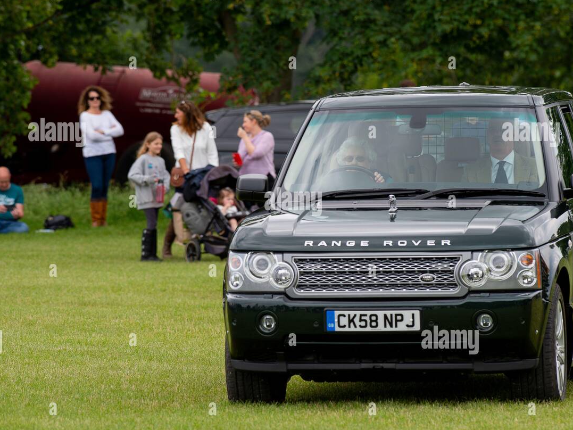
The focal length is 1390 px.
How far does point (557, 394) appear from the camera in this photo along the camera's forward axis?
307 inches

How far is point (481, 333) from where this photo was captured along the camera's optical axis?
733 centimetres

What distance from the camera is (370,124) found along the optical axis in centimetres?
883

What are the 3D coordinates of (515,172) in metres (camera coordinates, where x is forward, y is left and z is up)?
(8.42, -1.39, 0.26)

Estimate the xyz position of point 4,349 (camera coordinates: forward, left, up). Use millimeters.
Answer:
(10463, 2127, -1017)

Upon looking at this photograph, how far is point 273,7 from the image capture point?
85.1ft

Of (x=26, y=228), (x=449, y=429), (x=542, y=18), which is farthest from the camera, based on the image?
(x=542, y=18)

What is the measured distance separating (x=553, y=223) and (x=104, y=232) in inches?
650

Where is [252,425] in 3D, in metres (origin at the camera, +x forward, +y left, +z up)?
(7.21, 0.17, -1.09)

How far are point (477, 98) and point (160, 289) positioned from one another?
683 centimetres

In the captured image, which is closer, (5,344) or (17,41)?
(5,344)

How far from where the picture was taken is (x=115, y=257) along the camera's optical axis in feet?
63.1

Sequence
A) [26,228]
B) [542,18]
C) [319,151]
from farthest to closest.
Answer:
[542,18], [26,228], [319,151]

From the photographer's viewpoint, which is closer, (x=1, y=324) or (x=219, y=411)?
(x=219, y=411)

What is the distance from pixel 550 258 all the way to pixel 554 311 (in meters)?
0.29

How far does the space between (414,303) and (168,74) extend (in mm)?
25568

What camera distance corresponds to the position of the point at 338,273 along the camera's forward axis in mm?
7449

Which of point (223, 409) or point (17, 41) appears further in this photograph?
point (17, 41)

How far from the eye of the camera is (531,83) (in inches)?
1796

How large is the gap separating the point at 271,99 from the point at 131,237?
6761 mm

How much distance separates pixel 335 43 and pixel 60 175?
786cm

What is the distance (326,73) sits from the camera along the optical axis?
87.3ft

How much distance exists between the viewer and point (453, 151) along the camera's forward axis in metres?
8.55
